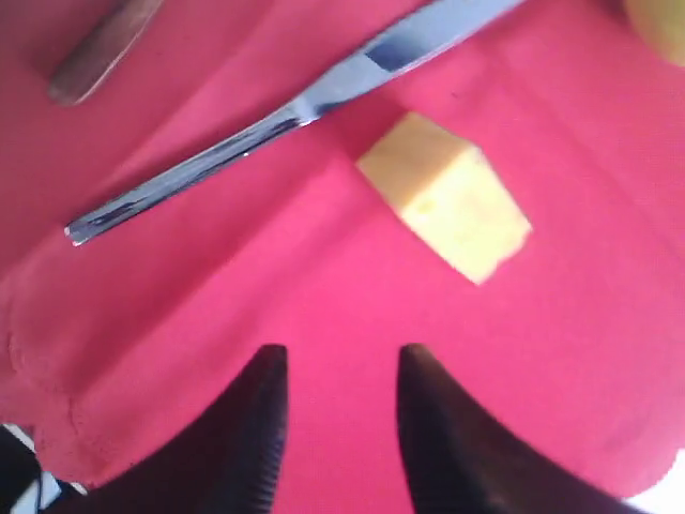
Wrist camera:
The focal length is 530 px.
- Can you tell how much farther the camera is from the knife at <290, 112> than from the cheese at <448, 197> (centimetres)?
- Close to 3.1 cm.
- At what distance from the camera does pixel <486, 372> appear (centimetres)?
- Close to 23.4 cm.
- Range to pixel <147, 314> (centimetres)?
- 22.6 cm, roughly.
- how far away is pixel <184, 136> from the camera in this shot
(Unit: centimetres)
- It's roughly 21.4 cm from the lens.
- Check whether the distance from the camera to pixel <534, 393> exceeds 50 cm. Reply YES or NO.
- NO
